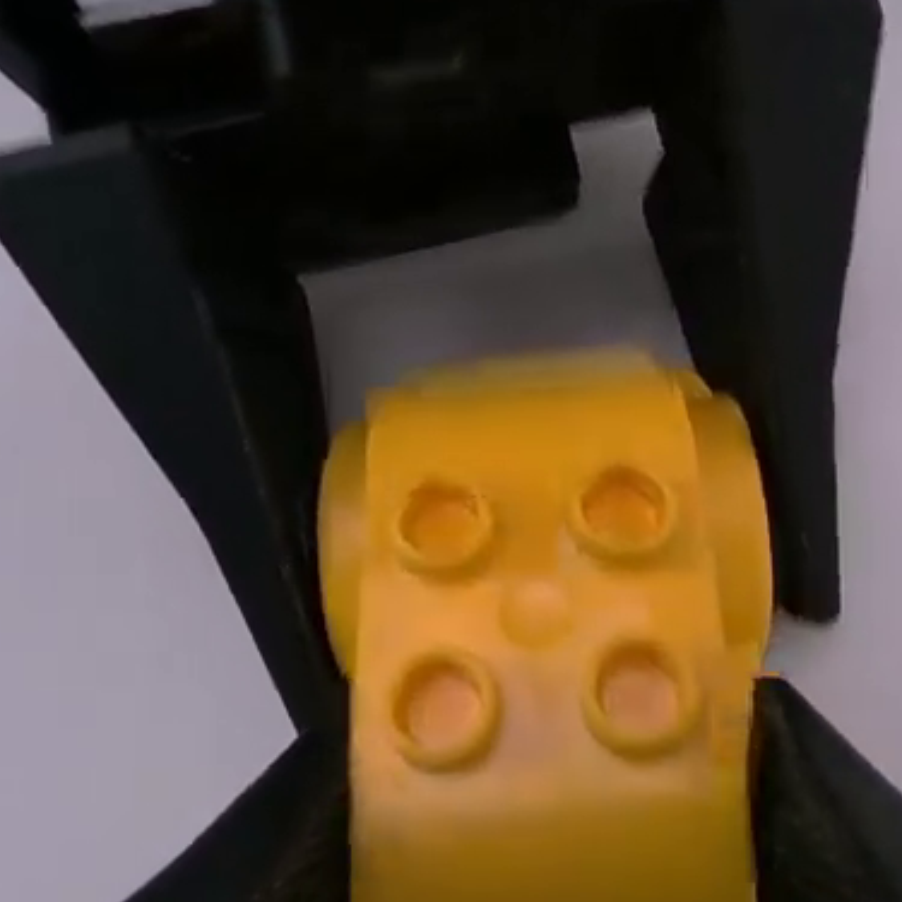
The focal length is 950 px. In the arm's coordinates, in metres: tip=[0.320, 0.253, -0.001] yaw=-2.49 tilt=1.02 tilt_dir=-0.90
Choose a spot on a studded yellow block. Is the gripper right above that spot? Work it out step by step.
Studded yellow block: at (544, 525)
Where the gripper would land: (567, 739)
Gap right in the image ≈ -0.001 m
Gap up in the image ≈ 0.015 m
Image right, in the arm's axes = (cos(yaw), sin(yaw)) = (cos(-2.49), sin(-2.49)) = (-0.795, -0.606)
Image up, in the arm's axes = (-sin(yaw), cos(yaw)) = (0.606, -0.795)
Move = gap right × image right + gap up × image up = -0.001 × (-0.795, -0.606) + 0.015 × (0.606, -0.795) = (0.010, -0.011) m
New position = tip + move = (0.320, 0.253) + (0.010, -0.011) = (0.330, 0.242) m
Length of the move = √(0.010² + (-0.011)²) = 0.015 m
Lined up (within 0.02 m)? 0.015 < 0.02, so yes
